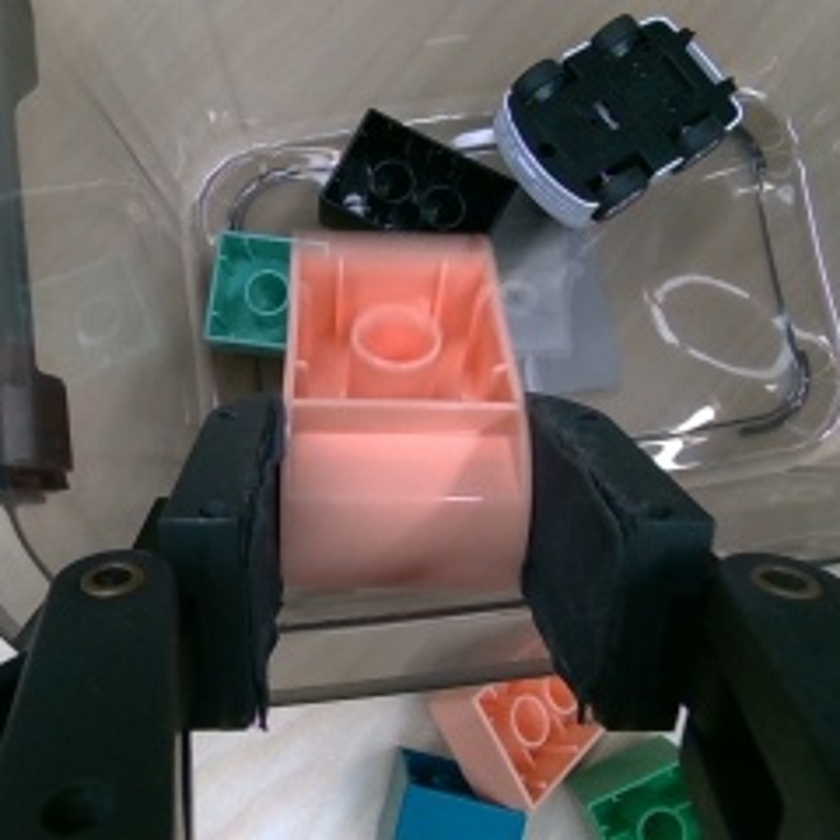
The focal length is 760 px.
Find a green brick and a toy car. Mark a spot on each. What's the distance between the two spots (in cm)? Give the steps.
Green brick: at (250, 288), depth ≈ 21.7 cm
Toy car: at (624, 117), depth ≈ 19.8 cm
Difference across the image ≈ 10.8 cm
Depth difference = 21.7 − 19.8 = 1.9 cm
Distance = √(difference across the image² + depth difference²) = √(10.8² + 1.9²) = 11.0 cm
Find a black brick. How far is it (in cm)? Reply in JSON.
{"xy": [418, 180], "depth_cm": 21.7}
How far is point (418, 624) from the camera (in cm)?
10.2
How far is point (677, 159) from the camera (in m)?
0.20
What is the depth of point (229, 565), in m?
0.07
